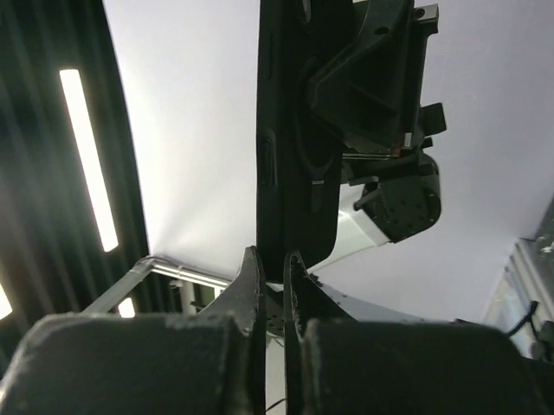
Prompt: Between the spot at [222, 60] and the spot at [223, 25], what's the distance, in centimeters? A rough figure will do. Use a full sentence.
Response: In the real scene, the spot at [222, 60] and the spot at [223, 25] are separated by 7 centimeters, point to point.

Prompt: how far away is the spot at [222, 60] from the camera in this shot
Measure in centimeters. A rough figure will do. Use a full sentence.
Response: The spot at [222, 60] lies at roughly 69 centimeters from the camera.

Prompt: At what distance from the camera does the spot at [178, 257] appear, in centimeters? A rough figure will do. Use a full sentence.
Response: The spot at [178, 257] has a depth from the camera of 103 centimeters.

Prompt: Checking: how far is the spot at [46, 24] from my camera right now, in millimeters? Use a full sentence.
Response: Measured from the camera, the spot at [46, 24] is 1657 millimeters away.

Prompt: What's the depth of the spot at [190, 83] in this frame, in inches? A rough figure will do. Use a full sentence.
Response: In camera coordinates, the spot at [190, 83] has a depth of 29 inches.

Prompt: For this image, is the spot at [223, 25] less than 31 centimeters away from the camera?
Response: no

